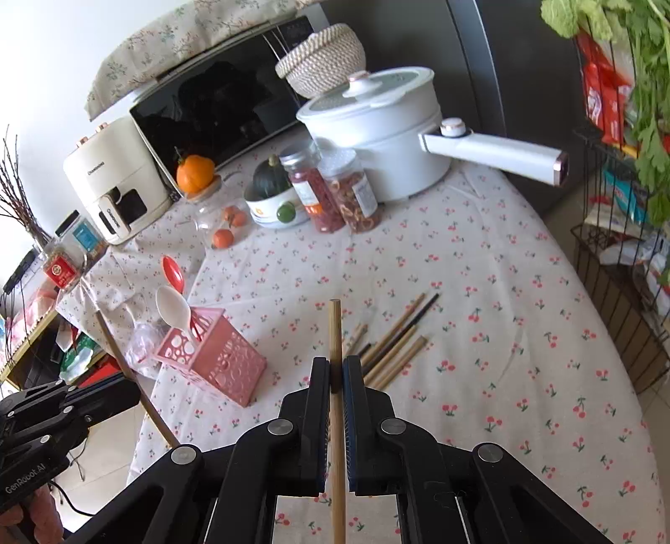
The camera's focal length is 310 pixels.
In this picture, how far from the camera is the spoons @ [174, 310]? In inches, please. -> 12.9 inches.
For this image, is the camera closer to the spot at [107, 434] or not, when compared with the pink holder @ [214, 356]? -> no
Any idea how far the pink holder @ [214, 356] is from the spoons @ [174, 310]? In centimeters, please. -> 7.9 centimeters
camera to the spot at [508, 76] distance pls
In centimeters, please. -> It's 44.8 centimeters away.
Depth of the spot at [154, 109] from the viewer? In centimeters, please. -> Looks like 51.3 centimeters.
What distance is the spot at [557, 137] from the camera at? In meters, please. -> Close to 0.588 meters.
